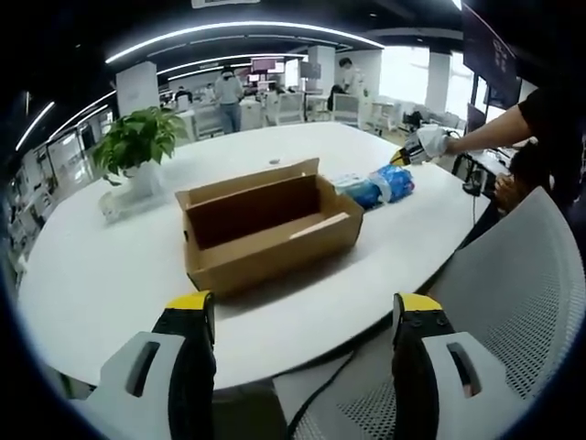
Operator: how far away is the spot at pixel (218, 73) from the camera in this shot
A) 175 cm
B) 290 cm
C) 106 cm
D) 480 cm
Robot: D)
Operator: Out of the spot at pixel (287, 262) and the spot at pixel (158, 82), which one is the farther away?
A) the spot at pixel (158, 82)
B) the spot at pixel (287, 262)
Robot: A)
Operator: Depth to the spot at pixel (403, 99), please.
A) 643 cm
B) 443 cm
C) 210 cm
D) 305 cm
Robot: B)
Operator: Distance of the spot at pixel (458, 264) from camera < 80 cm?
A) Yes
B) No
Robot: A)
Operator: Measure how far the spot at pixel (287, 262) and the spot at pixel (158, 82) are from each other.
A) 718 cm
B) 327 cm
C) 1578 cm
D) 3469 cm
Robot: A)
Operator: hey which is further back, the spot at pixel (309, 130) or the spot at pixel (283, 68)
A) the spot at pixel (283, 68)
B) the spot at pixel (309, 130)
Robot: A)
